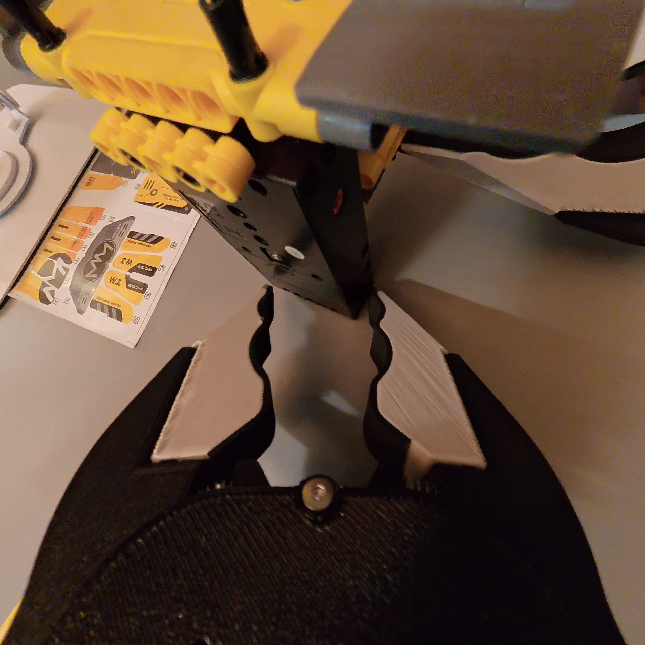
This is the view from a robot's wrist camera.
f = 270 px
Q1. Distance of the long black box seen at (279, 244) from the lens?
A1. It's 9cm away.

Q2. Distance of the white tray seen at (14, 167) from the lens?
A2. It's 23cm away.

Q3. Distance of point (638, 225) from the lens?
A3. It's 10cm away.

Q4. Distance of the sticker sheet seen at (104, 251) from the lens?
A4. It's 20cm away.

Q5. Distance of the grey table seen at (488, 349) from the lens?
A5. It's 14cm away.

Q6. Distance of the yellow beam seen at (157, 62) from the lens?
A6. It's 5cm away.

